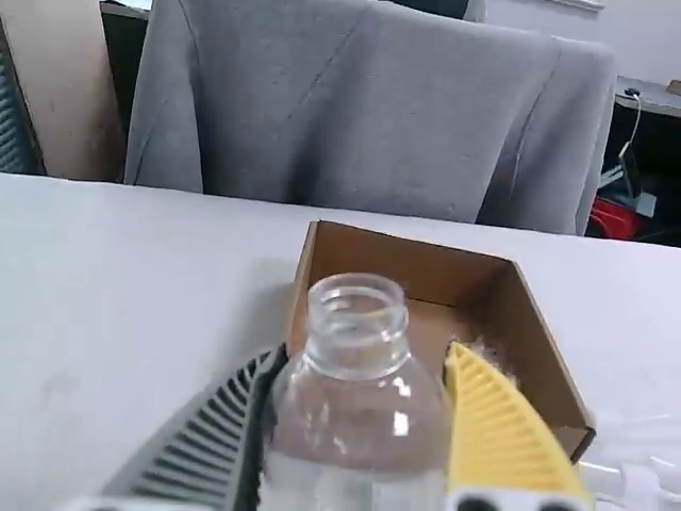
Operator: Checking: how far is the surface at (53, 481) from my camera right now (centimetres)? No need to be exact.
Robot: 23 centimetres
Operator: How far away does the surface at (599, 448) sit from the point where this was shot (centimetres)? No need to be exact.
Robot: 30 centimetres
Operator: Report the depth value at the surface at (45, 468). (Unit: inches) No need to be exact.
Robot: 9 inches
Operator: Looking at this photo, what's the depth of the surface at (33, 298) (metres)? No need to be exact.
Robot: 0.33 metres
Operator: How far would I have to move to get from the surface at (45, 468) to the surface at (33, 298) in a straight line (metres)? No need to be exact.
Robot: 0.14 metres
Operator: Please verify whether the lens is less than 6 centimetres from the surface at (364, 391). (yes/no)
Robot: No
